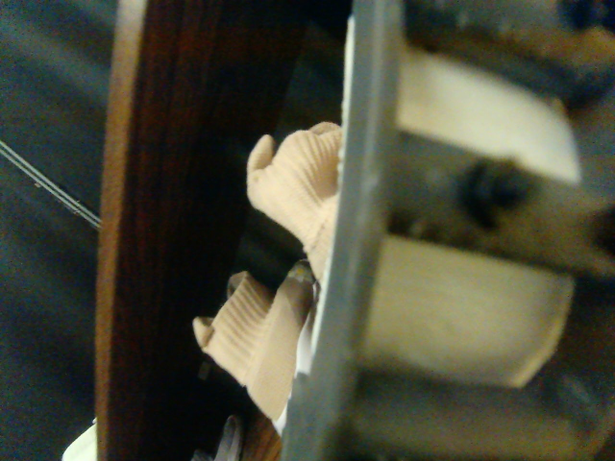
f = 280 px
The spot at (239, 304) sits 171 mm from the camera.
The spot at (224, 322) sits 163 mm from the camera.
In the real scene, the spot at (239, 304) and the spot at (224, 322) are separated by 13 mm, point to point.
